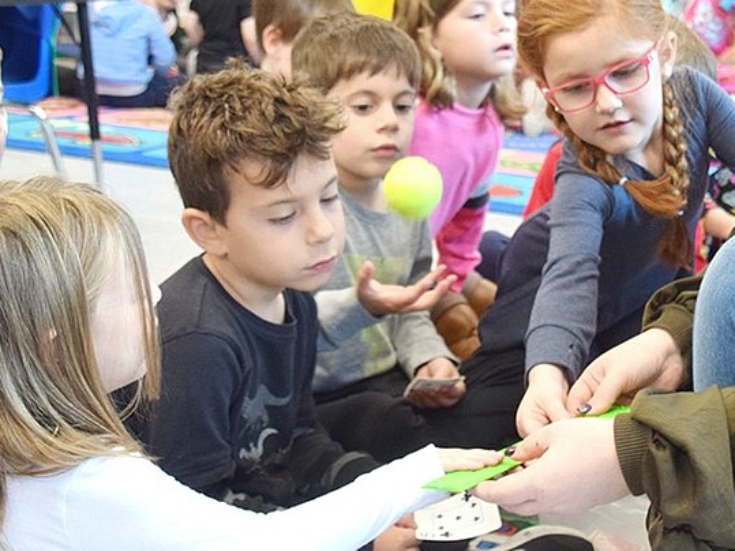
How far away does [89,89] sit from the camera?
358cm

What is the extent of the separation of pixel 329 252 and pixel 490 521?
17.6 inches

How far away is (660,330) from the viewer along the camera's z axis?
4.50 ft

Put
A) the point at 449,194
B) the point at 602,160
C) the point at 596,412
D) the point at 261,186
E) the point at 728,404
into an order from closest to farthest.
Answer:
the point at 728,404
the point at 596,412
the point at 261,186
the point at 602,160
the point at 449,194

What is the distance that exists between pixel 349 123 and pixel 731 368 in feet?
3.19

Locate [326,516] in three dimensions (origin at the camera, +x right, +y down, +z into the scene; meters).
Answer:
(-0.03, 0.20, 1.10)

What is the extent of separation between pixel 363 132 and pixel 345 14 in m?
0.30

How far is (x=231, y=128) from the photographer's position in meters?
1.52

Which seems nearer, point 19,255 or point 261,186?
point 19,255

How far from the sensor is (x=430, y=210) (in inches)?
81.3

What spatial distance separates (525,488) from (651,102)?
2.79 feet

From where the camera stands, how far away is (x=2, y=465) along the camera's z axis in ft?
3.42

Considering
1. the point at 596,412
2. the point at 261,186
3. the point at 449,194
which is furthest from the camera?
the point at 449,194

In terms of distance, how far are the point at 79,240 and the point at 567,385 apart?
2.28ft

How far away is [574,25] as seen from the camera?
172 cm

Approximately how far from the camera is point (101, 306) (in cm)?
108

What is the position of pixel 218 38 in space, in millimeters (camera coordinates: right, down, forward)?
(-599, -962, 5463)

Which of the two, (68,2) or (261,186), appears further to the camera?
(68,2)

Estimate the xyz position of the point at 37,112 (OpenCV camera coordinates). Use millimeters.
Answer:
(-836, -415, 3469)

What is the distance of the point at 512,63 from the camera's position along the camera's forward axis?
8.17 ft

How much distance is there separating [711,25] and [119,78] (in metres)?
2.58

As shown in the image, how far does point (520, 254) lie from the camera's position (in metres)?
2.00

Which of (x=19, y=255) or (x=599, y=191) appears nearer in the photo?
(x=19, y=255)
